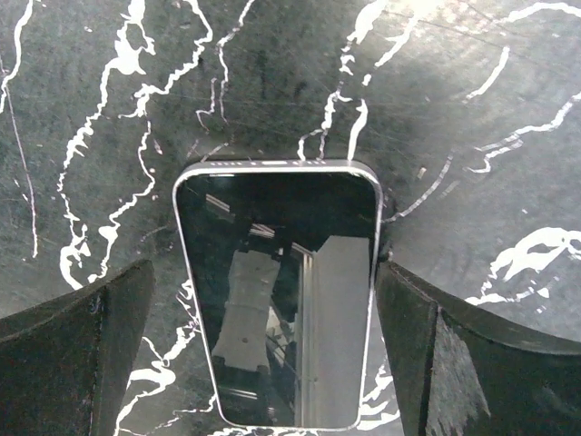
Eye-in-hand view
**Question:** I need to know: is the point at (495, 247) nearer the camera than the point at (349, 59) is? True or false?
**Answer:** false

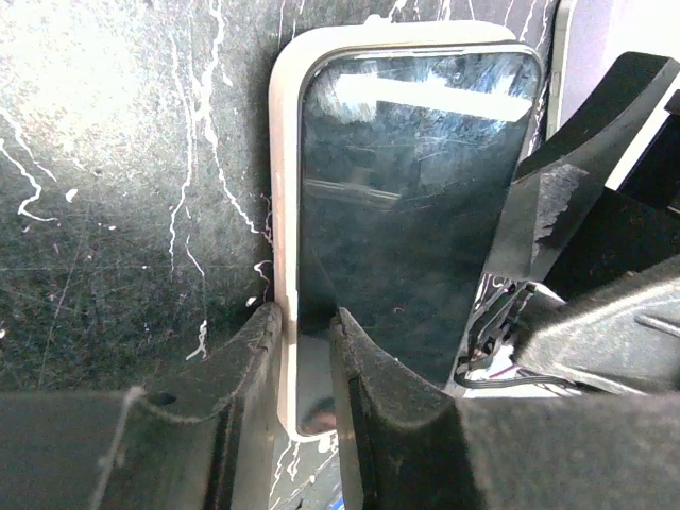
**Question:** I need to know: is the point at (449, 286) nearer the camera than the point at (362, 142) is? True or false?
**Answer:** false

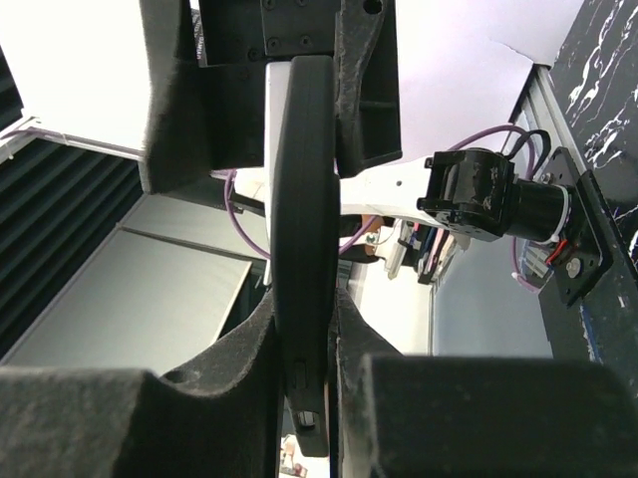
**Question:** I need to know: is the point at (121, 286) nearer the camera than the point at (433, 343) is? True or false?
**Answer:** false

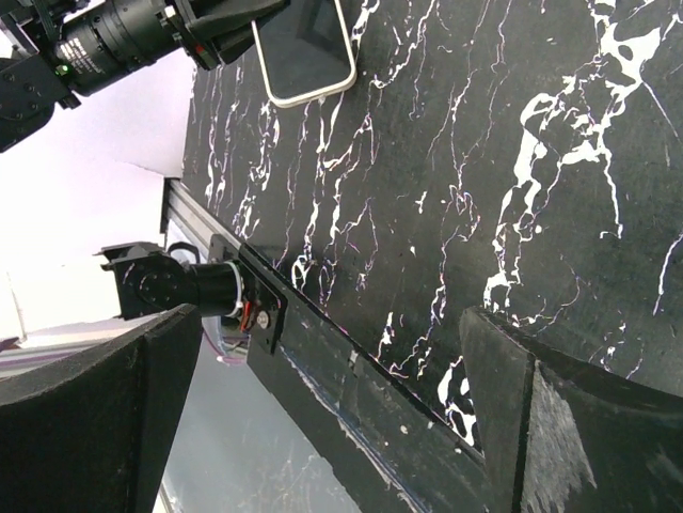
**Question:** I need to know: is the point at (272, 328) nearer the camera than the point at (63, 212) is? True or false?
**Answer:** true

